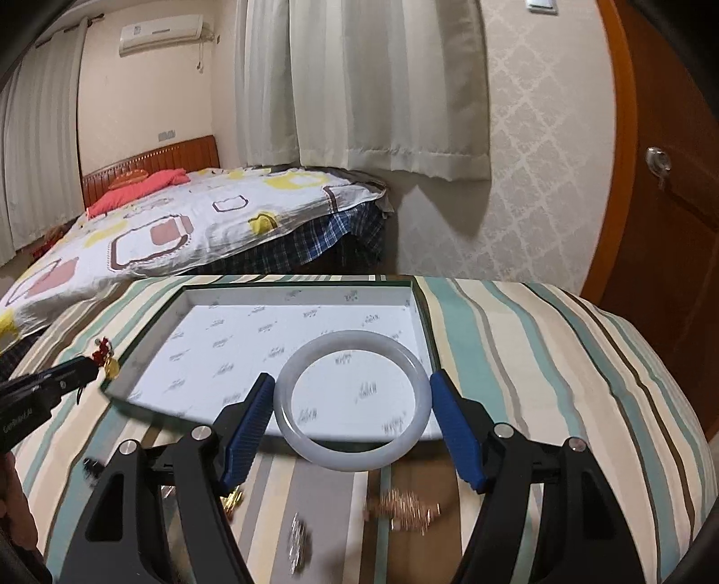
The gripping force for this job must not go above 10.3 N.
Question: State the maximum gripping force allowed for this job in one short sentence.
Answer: The maximum gripping force allowed is 10.3 N.

Question: Please compute the straight-line distance between the open green box at pixel column 148, row 332 and pixel column 519, row 488. Tell me briefly.
Answer: About 37.5 cm, straight-line.

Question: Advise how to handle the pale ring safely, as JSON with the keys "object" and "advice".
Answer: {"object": "pale ring", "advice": "Hold it by its outer edges with gentle, even pressure, and lower it slowly rather than dropping it."}

Question: Identify the one closer to the camera: pixel column 539, row 324 or pixel column 339, row 103. Answer in a sentence.
Answer: Pixel column 539, row 324 is in front.

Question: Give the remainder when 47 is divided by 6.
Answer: The remainder is 5.

Question: Report the depth value at the open green box at pixel column 148, row 332. Answer in a sentence.
Answer: I'd estimate 27.8 cm.

Question: Is pixel column 530, row 134 at a shallower depth than pixel column 535, row 504?
Answer: No.

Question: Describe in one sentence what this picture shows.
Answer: In a bedroom, a gripper holds a pale ring over a striped cloth with an open, white-lined box and some small shiny items on it, while another gripper at the left is near a red and gold ornament.

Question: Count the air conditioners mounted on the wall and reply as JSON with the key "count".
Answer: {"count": 1}

